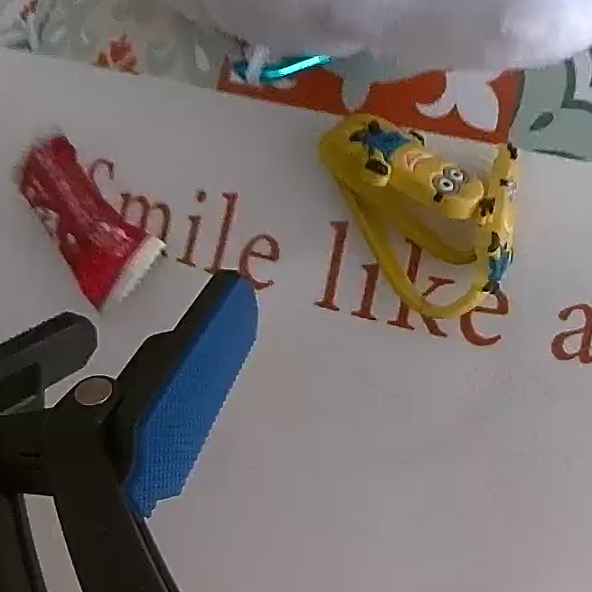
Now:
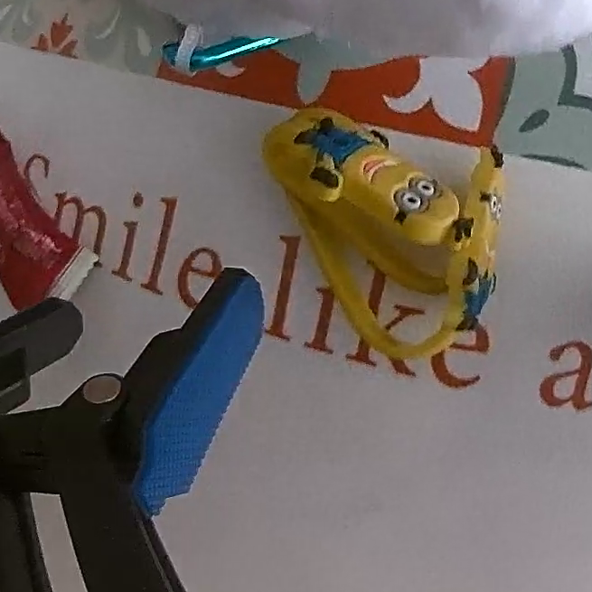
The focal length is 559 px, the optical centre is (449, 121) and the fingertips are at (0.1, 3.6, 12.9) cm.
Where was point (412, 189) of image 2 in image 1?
[446, 175]
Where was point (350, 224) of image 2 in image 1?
[392, 208]
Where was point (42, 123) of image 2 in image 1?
[103, 131]
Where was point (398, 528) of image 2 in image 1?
[430, 475]
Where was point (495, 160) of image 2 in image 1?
[511, 153]
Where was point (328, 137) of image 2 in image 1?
[376, 136]
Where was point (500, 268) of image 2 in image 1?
[516, 242]
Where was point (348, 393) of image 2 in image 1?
[387, 356]
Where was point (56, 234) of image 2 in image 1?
[126, 226]
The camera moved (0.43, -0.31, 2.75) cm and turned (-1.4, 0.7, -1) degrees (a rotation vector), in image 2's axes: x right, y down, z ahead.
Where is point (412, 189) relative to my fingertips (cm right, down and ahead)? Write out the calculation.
In image 1: (446, 175)
Lens distortion: small
With the camera's turn undone = (446, 175) rotated by (1.4, -0.7, 1) degrees = (438, 161)
Disparity in y = 161 - 189 = -28 px
Pixels from centre = 161 - 121 = 40 px
Depth = (focal length * move down - pixels from centre * move ahead) / disparity = (559 * (-0.31) - 40 * 2.75) / (-28) = (-173.29 - 110) / (-28) = -283.29 / (-28) = 10.1 cm
Right of the camera = (x - centre x) * depth / focal length = (412 - 449) * 10.1 / 559 = -0.7 cm
Down from the camera = (y - centre y) * depth / focal length = (189 - 121) * 10.1 / 559 = 1.2 cm
From the fingertips = (right, down, depth) - fingertips = (-0.7, 1.2, 10.1) - (0.1, 3.6, 12.9) = (-0.8, -2.4, -2.8) cm
Is that point where the fingertips would close? no
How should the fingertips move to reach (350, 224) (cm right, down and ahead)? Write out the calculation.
In image 1: (392, 208)
Lens distortion: small
With the camera's turn undone = (392, 208) rotated by (1.4, -0.7, 1) degrees = (384, 193)
Disparity in x = 384 - 350 = 34 px
Pixels from centre = 384 - 449 = -65 px
Depth = (focal length * move right - pixels from centre * move ahead) / disparity = (559 * 0.43 - (-65) * 2.75) / 34 = (240.37 - (-178.75)) / 34 = 419.12 / 34 = 12.3 cm
Right of the camera = (x - centre x) * depth / focal length = (350 - 449) * 12.3 / 559 = -2.2 cm
Down from the camera = (y - centre y) * depth / focal length = (224 - 121) * 12.3 / 559 = 2.3 cm
From the fingertips = (right, down, depth) - fingertips = (-2.2, 2.3, 12.3) - (0.1, 3.6, 12.9) = (-2.3, -1.3, -0.6) cm
Is that point where the fingertips would close? maybe
